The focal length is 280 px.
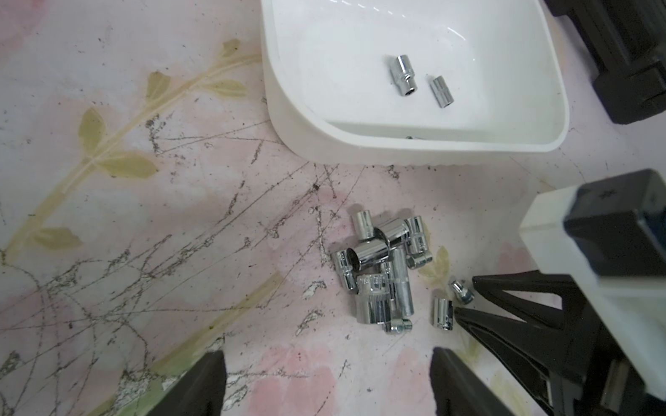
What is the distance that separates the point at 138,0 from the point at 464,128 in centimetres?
27.0

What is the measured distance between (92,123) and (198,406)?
16.1 centimetres

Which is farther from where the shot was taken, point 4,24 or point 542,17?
point 542,17

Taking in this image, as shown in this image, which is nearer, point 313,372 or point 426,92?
point 313,372

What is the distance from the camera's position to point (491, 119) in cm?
28.3

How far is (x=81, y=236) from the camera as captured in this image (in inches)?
5.80

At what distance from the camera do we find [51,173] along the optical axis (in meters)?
0.148

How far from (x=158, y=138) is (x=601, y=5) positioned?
505 mm

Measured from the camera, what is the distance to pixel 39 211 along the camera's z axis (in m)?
0.143

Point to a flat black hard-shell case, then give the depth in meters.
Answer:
(629,33), 0.347 meters

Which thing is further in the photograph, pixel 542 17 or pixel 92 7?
pixel 542 17

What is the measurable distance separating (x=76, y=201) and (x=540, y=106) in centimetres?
33.4

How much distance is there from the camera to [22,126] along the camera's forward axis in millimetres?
147

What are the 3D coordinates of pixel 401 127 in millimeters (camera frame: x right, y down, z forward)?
(57, -64, 239)

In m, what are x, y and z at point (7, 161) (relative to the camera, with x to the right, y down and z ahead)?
(-0.166, -0.022, 0.142)

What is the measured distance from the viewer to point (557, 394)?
165 millimetres

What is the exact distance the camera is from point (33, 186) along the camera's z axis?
5.66 inches

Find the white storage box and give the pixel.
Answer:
[411,146]

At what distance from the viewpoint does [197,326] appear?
6.26 inches
